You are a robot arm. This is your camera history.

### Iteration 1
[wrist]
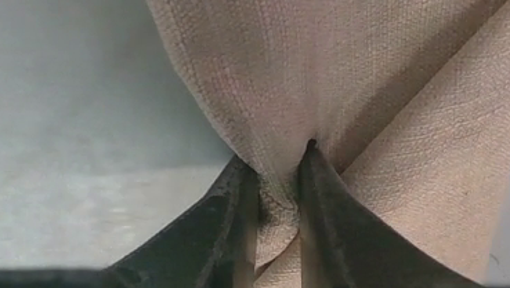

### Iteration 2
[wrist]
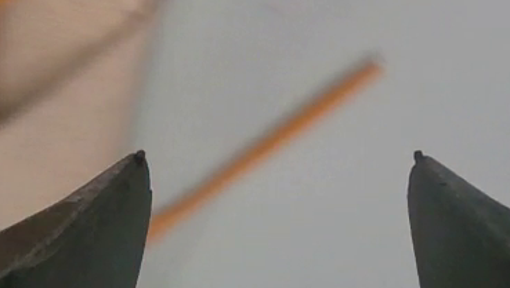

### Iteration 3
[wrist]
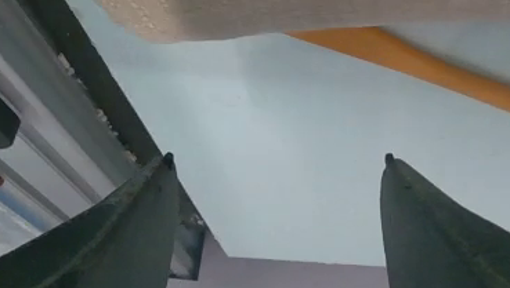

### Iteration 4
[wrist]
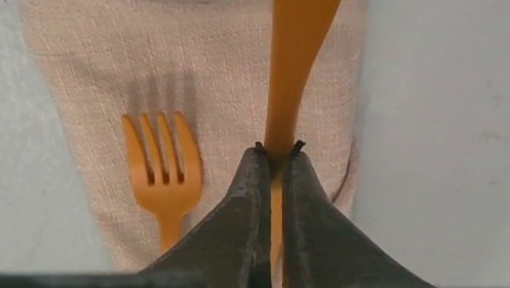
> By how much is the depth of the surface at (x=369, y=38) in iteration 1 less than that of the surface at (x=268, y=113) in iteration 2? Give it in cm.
16.1 cm.
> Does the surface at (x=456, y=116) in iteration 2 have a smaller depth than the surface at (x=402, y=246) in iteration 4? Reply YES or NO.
NO.
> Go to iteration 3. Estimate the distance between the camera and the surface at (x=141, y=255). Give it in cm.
11.1 cm.
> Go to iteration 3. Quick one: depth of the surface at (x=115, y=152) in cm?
25.5 cm.
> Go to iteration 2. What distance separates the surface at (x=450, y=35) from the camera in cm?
28.7 cm.
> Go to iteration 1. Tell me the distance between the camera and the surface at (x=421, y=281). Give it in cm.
7.4 cm.
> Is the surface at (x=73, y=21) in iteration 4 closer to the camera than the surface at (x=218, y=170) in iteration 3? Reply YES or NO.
YES.
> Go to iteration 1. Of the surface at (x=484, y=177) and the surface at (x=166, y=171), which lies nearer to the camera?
The surface at (x=166, y=171).
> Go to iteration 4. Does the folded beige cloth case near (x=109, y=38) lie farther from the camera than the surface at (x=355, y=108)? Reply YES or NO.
NO.
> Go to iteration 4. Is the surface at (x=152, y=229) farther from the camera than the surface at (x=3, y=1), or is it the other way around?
The surface at (x=152, y=229).
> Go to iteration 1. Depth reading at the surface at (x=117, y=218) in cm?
15.1 cm.
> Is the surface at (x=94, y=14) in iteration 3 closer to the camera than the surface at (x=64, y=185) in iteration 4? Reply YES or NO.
YES.
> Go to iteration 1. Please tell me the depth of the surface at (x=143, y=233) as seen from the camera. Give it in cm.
15.8 cm.
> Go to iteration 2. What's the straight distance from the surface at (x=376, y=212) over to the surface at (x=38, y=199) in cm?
18.5 cm.
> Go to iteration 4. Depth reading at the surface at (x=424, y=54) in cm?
19.1 cm.
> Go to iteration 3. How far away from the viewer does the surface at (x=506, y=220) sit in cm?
26.0 cm.
